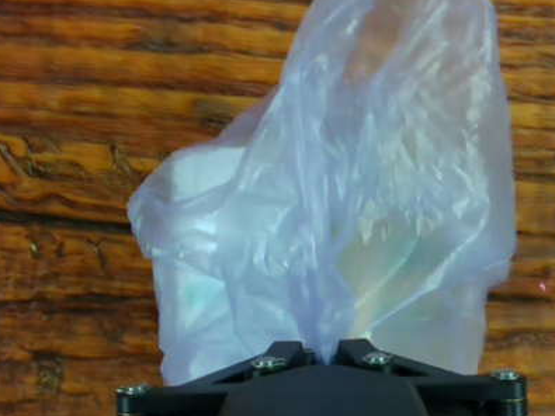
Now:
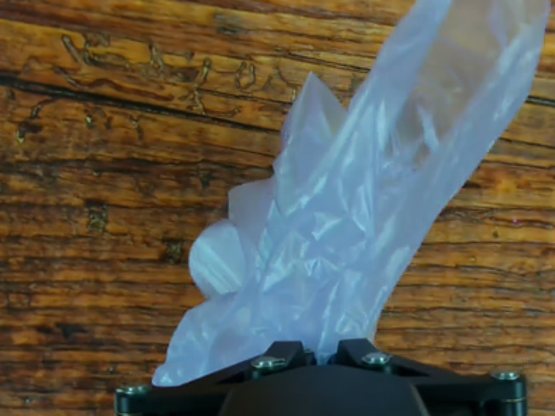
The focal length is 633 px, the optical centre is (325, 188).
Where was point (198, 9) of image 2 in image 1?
[174, 97]
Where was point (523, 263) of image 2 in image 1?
out of view
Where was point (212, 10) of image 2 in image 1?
[192, 97]
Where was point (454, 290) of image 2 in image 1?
out of view
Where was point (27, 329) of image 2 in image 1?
out of view
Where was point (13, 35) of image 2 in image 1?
out of view
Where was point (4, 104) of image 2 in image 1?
out of view
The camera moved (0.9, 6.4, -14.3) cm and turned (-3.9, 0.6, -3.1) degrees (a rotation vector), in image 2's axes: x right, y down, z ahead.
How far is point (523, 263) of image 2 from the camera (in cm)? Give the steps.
In image 1: out of view, so can't triangulate
Estimated depth ≈ 64.8 cm
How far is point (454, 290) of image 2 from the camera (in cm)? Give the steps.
In image 1: out of view, so can't triangulate
Estimated depth ≈ 64.5 cm
